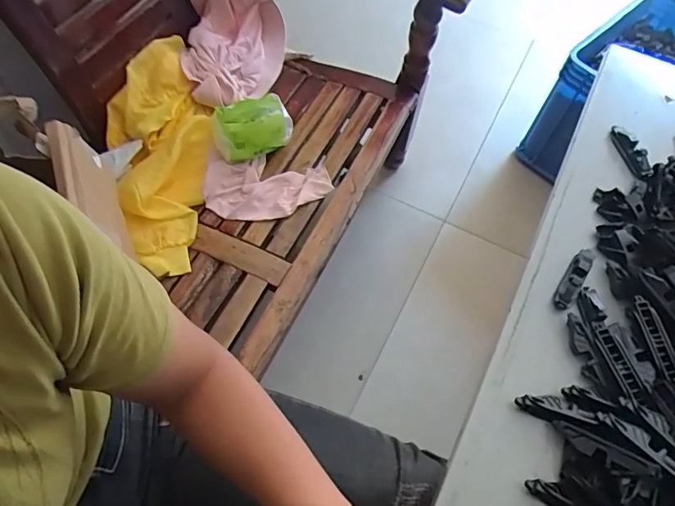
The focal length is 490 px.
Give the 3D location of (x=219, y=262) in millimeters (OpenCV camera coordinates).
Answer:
(-195, 16, 808)

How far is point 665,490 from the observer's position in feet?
1.255

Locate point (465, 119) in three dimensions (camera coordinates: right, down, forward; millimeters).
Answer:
(402, -420, 1524)

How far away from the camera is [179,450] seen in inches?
20.03

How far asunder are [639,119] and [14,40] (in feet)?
3.188

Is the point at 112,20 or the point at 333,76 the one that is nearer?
the point at 112,20

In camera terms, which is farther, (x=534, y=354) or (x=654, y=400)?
(x=534, y=354)

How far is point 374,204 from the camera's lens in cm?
130.3

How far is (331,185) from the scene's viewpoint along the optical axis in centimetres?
90.0

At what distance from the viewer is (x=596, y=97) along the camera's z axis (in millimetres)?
654

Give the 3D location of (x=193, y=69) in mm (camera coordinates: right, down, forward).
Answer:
(-304, -389, 1027)

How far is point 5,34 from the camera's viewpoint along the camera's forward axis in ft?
2.646

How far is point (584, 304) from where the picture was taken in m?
0.486

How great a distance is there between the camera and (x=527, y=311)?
495mm

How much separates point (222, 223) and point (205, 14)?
0.739m

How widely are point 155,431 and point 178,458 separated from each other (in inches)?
1.45

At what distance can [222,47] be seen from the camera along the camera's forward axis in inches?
42.83

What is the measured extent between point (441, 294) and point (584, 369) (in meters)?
0.681

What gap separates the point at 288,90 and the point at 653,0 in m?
0.965

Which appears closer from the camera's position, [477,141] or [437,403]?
[437,403]

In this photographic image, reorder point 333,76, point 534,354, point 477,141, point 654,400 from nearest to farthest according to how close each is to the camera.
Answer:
point 654,400, point 534,354, point 333,76, point 477,141

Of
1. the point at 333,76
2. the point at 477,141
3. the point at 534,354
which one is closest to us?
the point at 534,354

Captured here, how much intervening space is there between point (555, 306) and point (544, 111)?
89.8cm
